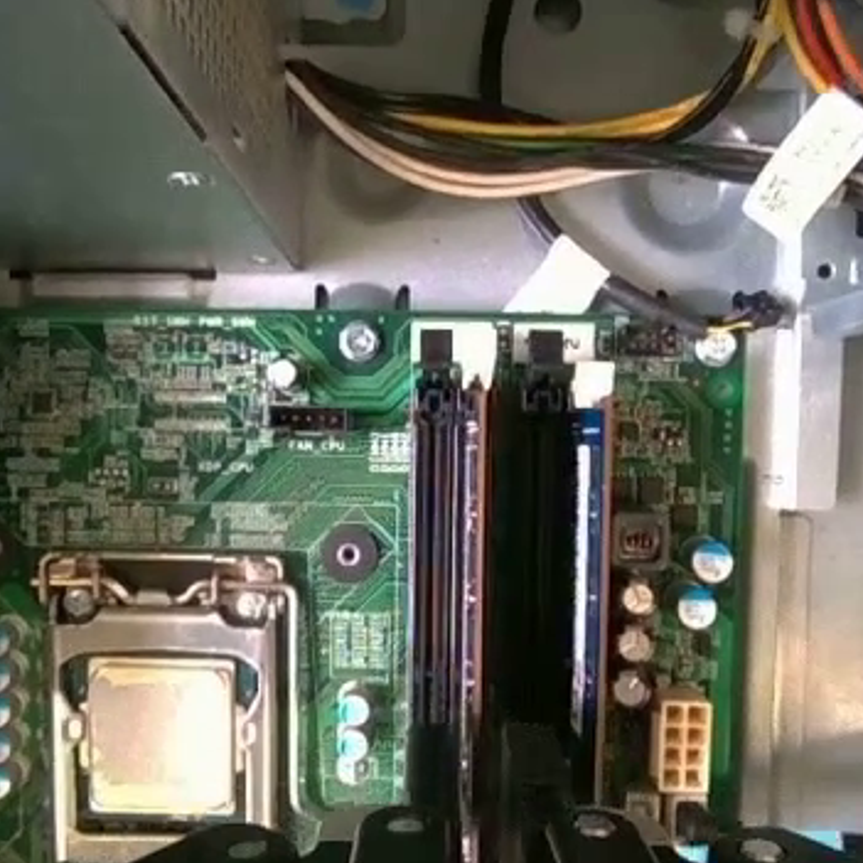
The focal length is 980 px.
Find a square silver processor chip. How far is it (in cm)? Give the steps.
Pixel: (161, 714)
Edge pixels: (159, 660), (159, 815)
Size in the image = 815 - 660 = 155 px
Real size ≈ 3.2 cm
Depth = focal length × real size / size in the image = 980 × 3.2 / 155 = 20.2 cm
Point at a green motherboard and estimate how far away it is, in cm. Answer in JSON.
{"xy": [23, 596], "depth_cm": 20.1}
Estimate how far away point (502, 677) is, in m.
0.175
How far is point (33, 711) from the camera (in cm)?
20.1
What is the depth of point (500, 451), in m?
0.179
